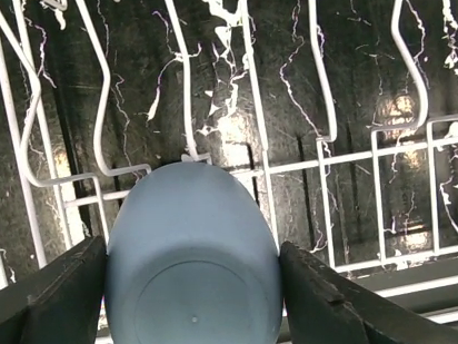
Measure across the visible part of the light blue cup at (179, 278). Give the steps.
Real span ≈ 5.2 cm
Edge pixels: (107, 278), (280, 278)
Span in the image = 280 − 107 = 173 px
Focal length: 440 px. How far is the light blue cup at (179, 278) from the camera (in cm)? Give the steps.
Depth = focal length × real span ÷ span in the image = 440 × 5.2 ÷ 173 = 13.2 cm
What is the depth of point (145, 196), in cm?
15.4
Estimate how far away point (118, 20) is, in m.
0.237
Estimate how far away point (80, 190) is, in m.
0.248
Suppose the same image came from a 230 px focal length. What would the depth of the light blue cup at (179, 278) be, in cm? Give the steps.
Depth = focal length × real span ÷ span in the image = 230 × 5.2 ÷ 173 = 6.9 cm
